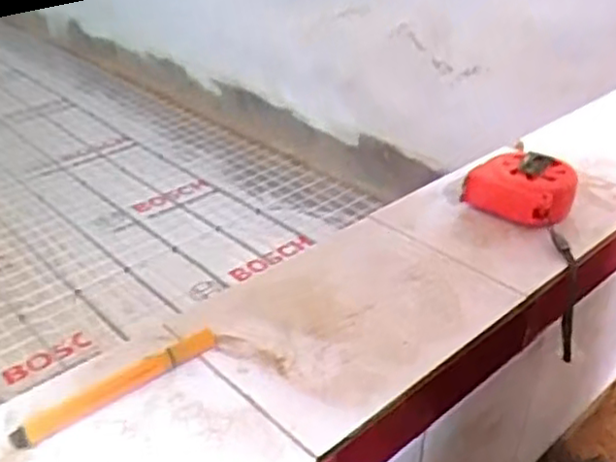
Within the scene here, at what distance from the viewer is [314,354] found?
0.427 m

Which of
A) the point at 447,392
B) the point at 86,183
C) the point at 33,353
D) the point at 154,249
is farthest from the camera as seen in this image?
the point at 86,183

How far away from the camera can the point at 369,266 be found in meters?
0.514

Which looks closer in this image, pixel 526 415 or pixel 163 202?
pixel 526 415

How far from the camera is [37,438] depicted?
361 millimetres

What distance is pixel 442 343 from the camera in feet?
1.438

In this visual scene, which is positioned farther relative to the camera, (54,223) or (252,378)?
(54,223)

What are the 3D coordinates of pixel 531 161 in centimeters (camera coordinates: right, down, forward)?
(18.7, -5.8, 57.5)

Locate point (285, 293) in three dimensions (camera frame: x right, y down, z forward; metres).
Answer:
(-0.016, 0.045, 0.491)

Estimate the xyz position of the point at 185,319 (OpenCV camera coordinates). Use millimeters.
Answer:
(-83, 60, 464)

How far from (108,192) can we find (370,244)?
2407mm

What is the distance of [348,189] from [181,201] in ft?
2.233

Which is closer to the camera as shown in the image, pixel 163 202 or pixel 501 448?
pixel 501 448

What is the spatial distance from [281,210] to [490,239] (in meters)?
2.166

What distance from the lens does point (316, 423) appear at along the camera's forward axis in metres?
0.376

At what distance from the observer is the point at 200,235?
2430 mm

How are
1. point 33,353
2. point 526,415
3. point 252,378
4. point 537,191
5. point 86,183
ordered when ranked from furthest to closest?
1. point 86,183
2. point 33,353
3. point 526,415
4. point 537,191
5. point 252,378

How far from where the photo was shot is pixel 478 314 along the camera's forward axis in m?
0.465

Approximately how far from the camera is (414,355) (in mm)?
426

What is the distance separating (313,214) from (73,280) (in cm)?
93.1

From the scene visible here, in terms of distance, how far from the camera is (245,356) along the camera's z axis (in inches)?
16.79

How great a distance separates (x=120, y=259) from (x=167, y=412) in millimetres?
1939

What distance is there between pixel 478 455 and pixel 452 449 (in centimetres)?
6.8
